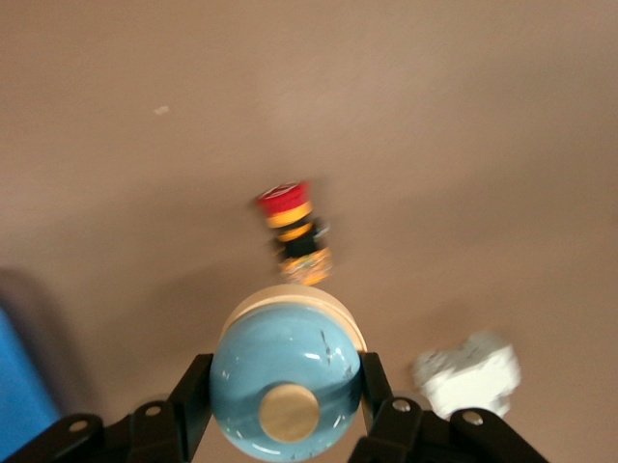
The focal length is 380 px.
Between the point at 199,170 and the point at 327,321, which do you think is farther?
the point at 199,170

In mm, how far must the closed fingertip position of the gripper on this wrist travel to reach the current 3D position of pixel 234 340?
41

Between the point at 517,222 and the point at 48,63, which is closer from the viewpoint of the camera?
the point at 48,63

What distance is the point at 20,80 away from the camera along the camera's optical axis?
265mm

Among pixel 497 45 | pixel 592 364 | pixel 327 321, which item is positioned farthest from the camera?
pixel 592 364

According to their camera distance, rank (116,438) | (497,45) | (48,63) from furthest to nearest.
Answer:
1. (497,45)
2. (48,63)
3. (116,438)

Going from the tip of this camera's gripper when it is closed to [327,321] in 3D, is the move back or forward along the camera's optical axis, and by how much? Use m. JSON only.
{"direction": "back", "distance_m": 0.027}

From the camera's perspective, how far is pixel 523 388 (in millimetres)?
376

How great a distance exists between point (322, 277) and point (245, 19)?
0.20 metres

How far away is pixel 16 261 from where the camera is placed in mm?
291

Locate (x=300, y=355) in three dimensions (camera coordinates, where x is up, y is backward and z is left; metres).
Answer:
(-0.041, -0.126, 0.004)

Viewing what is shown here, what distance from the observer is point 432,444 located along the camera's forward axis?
0.10 m

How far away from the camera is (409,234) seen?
326 mm

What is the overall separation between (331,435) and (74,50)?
30.1 cm

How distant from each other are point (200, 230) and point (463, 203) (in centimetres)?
22.5

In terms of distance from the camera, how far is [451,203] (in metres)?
0.33

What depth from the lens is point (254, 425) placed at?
0.12 metres

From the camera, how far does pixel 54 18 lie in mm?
260

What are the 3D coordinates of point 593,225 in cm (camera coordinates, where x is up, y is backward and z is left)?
(0.7, -34.7, -26.4)

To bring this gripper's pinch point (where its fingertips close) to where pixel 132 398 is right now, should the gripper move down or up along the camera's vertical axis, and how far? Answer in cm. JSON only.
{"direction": "down", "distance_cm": 8.7}

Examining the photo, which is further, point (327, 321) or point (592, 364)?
point (592, 364)

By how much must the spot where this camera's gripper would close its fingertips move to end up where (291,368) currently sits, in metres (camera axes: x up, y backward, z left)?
(0.014, 0.040, -0.004)

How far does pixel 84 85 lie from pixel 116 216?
98 mm

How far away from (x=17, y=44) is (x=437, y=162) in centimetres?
32.6

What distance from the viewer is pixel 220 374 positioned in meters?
0.13

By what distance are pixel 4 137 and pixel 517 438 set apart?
0.35 meters

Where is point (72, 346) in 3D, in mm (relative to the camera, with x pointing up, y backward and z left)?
(-95, -310, 200)
